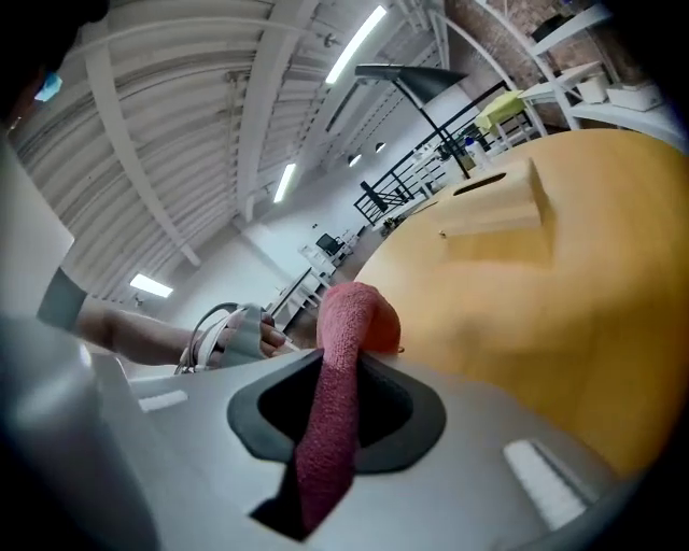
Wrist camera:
lens-to-spot at pixel (290, 144) distance:
2.86 meters
more distant: the spot at pixel (264, 267) or the cloth at (351, 318):
The spot at pixel (264, 267)
the spot at pixel (326, 263) or the spot at pixel (482, 244) farther away:
The spot at pixel (326, 263)
